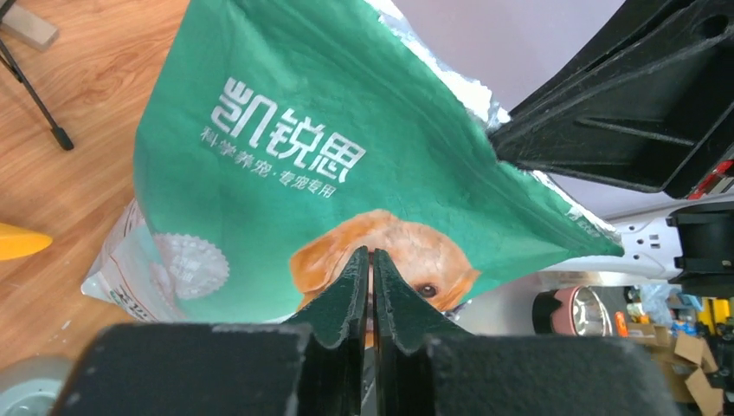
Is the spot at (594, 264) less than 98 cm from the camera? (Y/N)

Y

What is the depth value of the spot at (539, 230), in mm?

About 174 mm from the camera.

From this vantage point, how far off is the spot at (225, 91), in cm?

It's about 12.8 cm away.

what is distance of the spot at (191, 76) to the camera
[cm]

About 12.7 cm.

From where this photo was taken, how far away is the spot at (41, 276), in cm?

About 32.3 cm.

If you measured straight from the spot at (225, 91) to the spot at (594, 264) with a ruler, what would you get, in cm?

Roughly 46.0 cm in a straight line.

